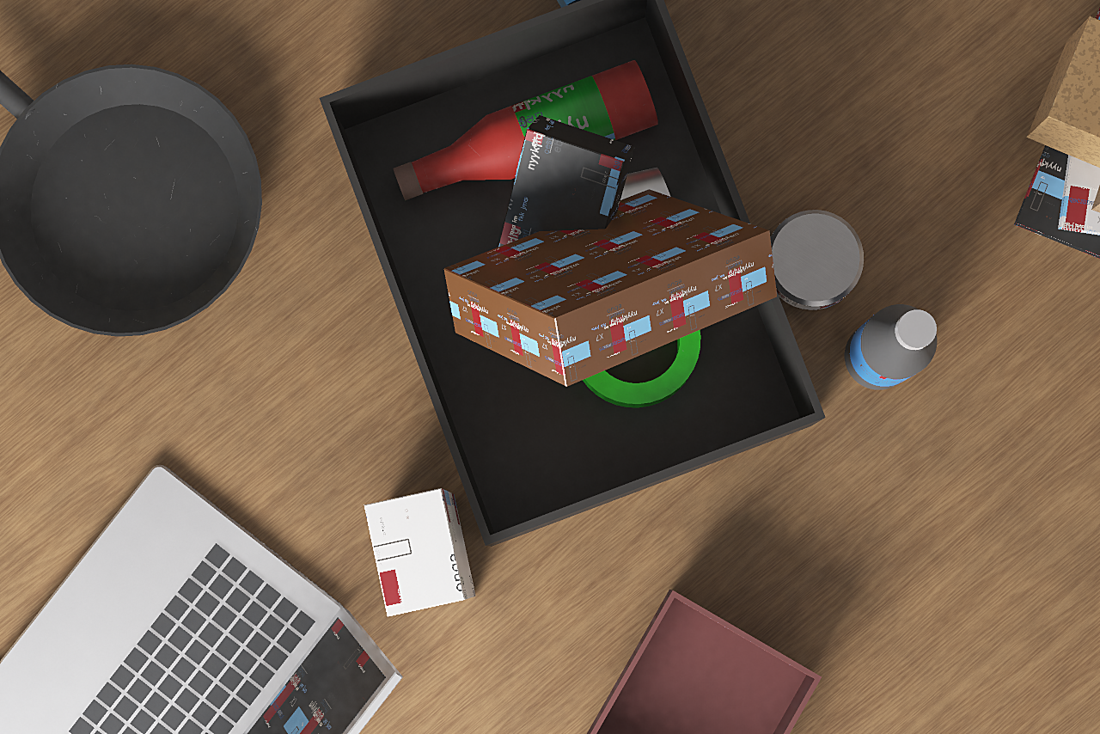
Find the real distance, not the image one, between the spot at pixel (120, 706) and the box at (611, 286). Answer: Best guess: 1.9 ft.
Quick one: depth of the box at (611, 286)? Answer: The camera is 5.6 ft from the box at (611, 286).
How far does the camera sit from the bottle at (503, 131)? Answer: 6.3 ft from the camera.
